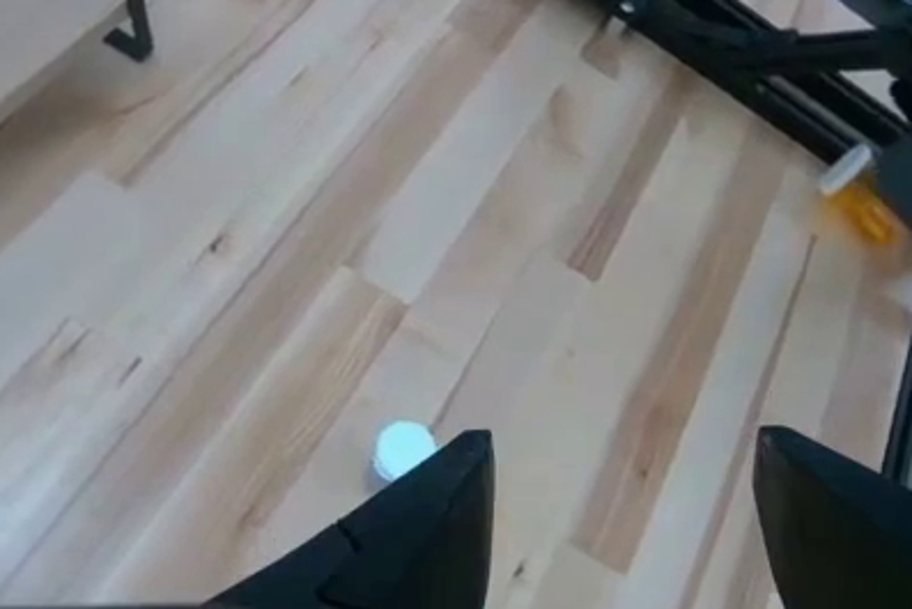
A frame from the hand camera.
- the white cap seen at (403, 442) distance from fingertips: 23.2 centimetres.
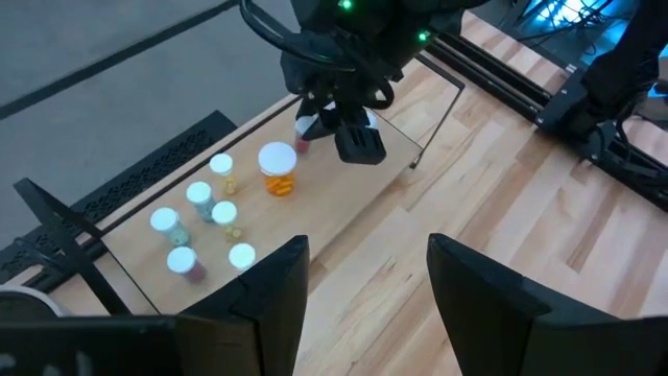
- the white round cap seen at (277, 157) distance from fingertips: 31.2 centimetres.
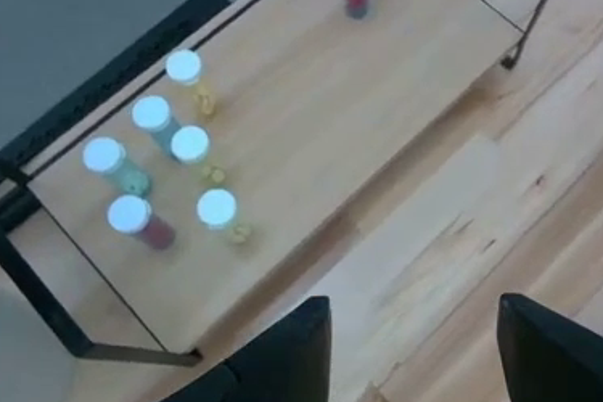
- the yellow bottle seen at (185, 65) distance from fingertips: 34.5 centimetres.
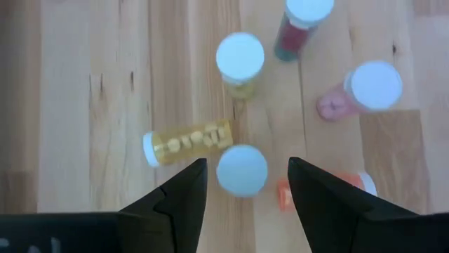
- the yellow bottle seen at (175, 145) distance from fingertips: 8.7 centimetres.
